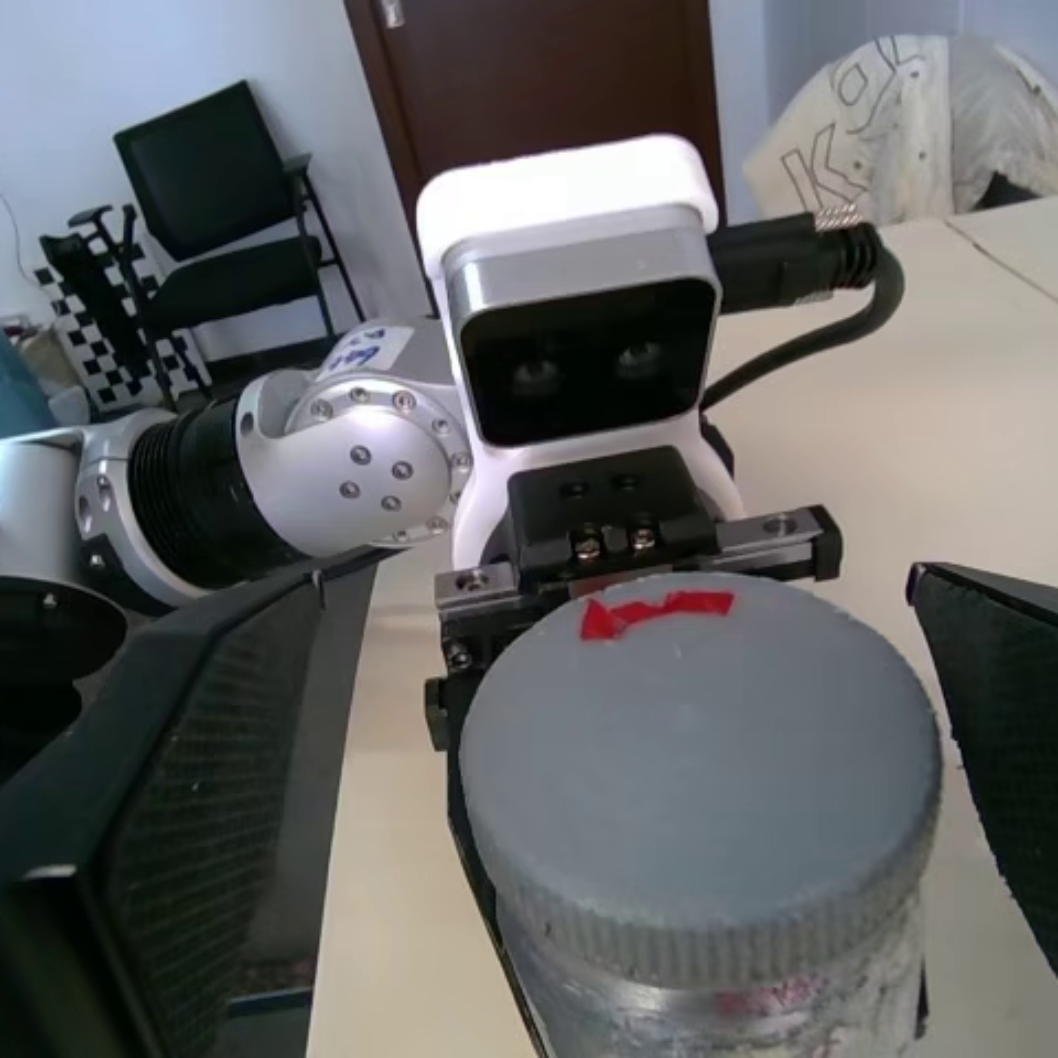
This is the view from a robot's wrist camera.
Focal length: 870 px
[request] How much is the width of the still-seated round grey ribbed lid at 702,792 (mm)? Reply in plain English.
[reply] The physical width of the still-seated round grey ribbed lid at 702,792 comes out to 44 mm.
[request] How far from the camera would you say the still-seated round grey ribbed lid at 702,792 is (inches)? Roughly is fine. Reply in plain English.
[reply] The camera is separated from the still-seated round grey ribbed lid at 702,792 by 3 in.
